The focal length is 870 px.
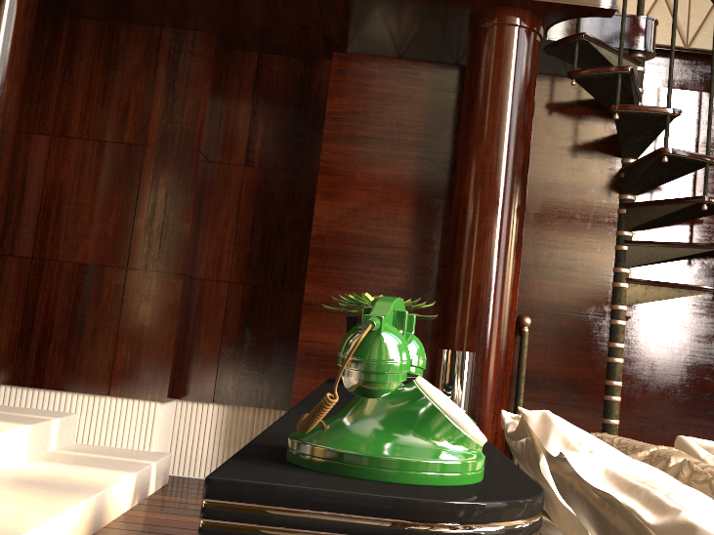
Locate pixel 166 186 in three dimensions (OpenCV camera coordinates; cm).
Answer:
(-93, -39, 424)

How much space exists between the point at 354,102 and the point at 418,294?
3.04ft

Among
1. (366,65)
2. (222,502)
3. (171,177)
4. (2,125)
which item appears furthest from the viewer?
(171,177)

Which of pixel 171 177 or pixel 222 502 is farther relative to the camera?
pixel 171 177

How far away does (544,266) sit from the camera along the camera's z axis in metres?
3.86

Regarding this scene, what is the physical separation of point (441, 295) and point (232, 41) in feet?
5.65

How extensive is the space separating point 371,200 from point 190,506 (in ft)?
4.99

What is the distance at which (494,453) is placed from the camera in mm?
847

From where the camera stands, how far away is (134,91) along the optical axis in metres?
4.28

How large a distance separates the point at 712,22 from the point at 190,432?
11.3ft

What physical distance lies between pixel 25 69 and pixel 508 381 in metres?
2.44

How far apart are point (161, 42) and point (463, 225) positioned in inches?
73.4

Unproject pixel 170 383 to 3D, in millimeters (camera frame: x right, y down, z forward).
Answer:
(-890, 551, 4191)

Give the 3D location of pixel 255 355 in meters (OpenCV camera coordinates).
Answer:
(-0.51, 0.44, 4.41)

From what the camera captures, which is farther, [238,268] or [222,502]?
[238,268]

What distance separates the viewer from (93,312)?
4193 millimetres

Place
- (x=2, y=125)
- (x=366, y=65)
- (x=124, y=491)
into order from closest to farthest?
(x=124, y=491), (x=2, y=125), (x=366, y=65)

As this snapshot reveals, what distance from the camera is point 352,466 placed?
0.60 meters

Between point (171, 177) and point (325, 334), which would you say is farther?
point (171, 177)

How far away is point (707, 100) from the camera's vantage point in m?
3.92

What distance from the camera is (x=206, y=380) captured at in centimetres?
440

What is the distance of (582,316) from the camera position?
3841mm

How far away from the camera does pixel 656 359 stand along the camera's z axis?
3816 mm
